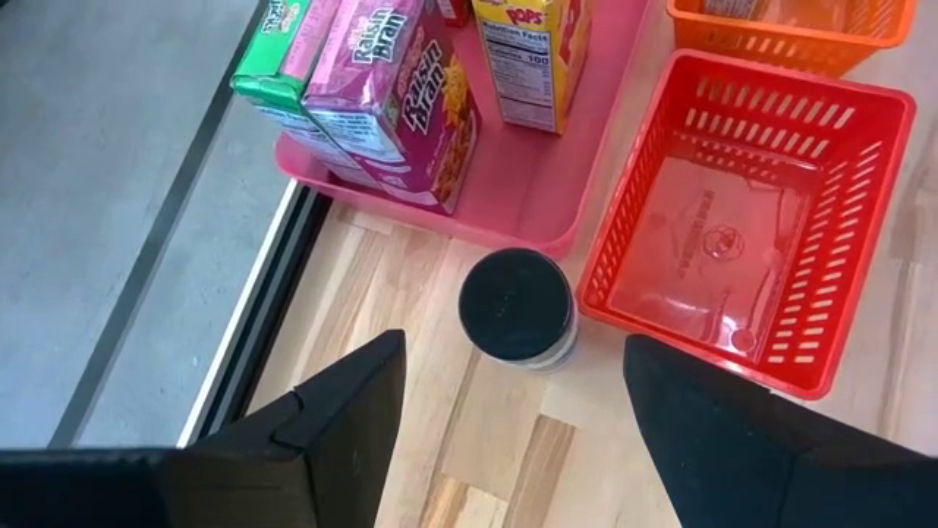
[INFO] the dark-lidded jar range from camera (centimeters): 18
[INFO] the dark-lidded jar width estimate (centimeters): 5
